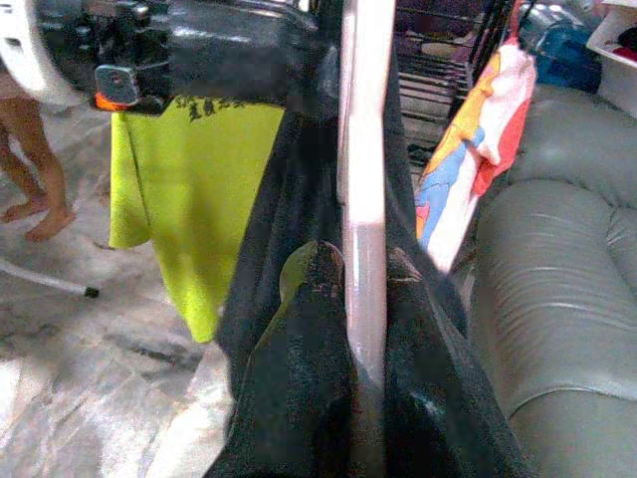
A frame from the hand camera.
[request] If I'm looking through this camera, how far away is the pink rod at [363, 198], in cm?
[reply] Around 7.0 centimeters
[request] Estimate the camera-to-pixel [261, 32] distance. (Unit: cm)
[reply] Around 12.0 centimeters
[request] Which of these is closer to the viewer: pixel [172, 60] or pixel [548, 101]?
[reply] Pixel [172, 60]
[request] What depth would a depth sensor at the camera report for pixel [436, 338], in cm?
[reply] Around 6.1 centimeters
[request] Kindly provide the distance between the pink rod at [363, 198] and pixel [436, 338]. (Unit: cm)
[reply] Around 2.6 centimeters
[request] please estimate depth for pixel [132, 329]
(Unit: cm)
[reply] Around 100.3 centimeters
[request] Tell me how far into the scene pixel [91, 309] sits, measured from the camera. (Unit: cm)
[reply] Around 103.5 centimeters
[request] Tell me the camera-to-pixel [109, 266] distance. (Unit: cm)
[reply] Around 115.3 centimeters
